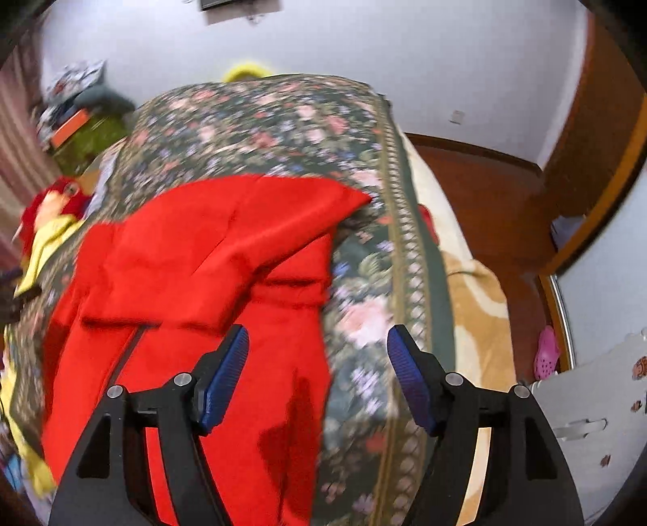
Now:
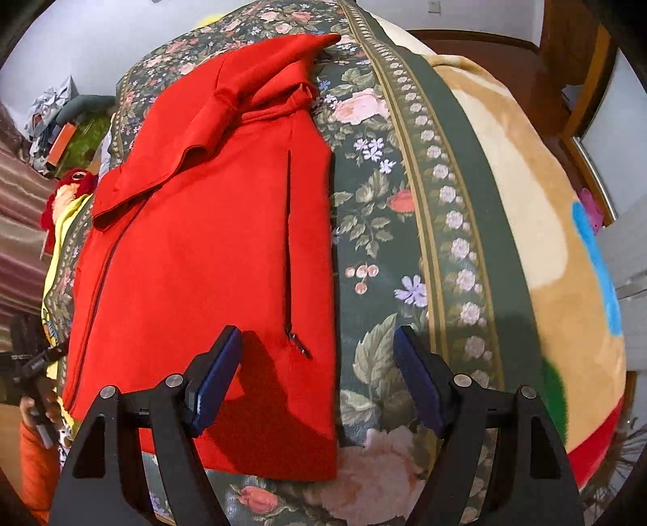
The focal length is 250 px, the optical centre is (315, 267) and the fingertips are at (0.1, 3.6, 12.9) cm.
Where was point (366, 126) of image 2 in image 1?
[368, 354]
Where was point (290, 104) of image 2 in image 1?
[304, 299]
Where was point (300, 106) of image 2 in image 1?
[313, 304]
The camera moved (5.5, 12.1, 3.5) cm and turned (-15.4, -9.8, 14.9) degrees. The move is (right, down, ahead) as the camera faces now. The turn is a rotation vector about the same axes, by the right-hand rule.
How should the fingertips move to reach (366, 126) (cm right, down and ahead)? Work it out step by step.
Same point in image 1: (368, 354)
Lens distortion: too large to triangulate
Estimated depth ≈ 18.6 cm
Right of the camera ≈ 4.4 cm
Down from the camera ≈ -12.1 cm
From the fingertips = (right, down, depth) - fingertips = (4.4, -12.1, 18.6) - (0.1, 3.6, 12.9) = (4.3, -15.7, 5.7) cm
Is that point where the fingertips would close? no
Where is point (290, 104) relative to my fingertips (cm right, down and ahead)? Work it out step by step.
Same point in image 1: (304, 299)
Lens distortion: too large to triangulate
Estimated depth ≈ 19.9 cm
Right of the camera ≈ -2.3 cm
Down from the camera ≈ -15.3 cm
From the fingertips = (right, down, depth) - fingertips = (-2.3, -15.3, 19.9) - (0.1, 3.6, 12.9) = (-2.4, -18.9, 7.0) cm
Is that point where the fingertips would close? no
